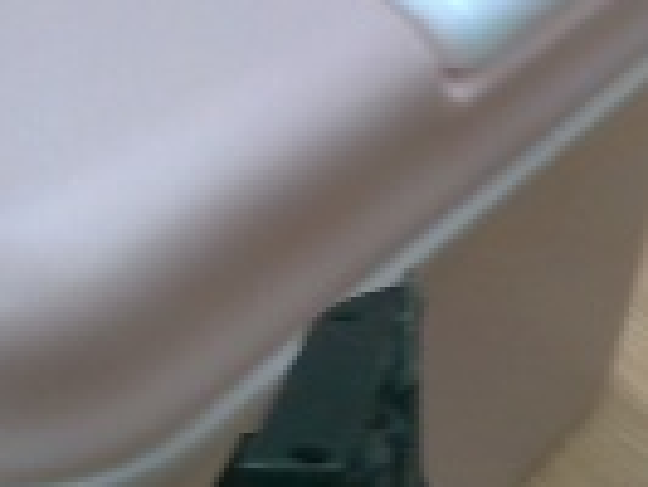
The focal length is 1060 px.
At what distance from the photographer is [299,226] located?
0.139 meters

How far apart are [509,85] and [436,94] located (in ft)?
0.042

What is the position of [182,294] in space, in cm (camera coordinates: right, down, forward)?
(-1.6, 0.6, 13.2)

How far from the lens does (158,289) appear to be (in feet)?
0.427

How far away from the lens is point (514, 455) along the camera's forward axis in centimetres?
24.1

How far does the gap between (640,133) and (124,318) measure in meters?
0.104

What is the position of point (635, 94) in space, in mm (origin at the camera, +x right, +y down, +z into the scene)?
(53, -26, 177)

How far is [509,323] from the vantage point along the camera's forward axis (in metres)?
0.195

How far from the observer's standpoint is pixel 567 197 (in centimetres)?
18.1

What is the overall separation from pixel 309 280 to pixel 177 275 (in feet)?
0.066

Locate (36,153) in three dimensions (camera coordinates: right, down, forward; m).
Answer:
(-0.033, -0.010, 0.134)

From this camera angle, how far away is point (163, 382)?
0.135 meters

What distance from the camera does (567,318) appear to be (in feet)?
0.700

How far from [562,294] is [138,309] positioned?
0.332 ft

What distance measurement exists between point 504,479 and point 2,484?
0.137 m

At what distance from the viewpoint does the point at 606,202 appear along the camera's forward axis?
0.195 meters

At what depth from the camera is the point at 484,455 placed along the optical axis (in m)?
0.226

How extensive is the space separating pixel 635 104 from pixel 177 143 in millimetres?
86
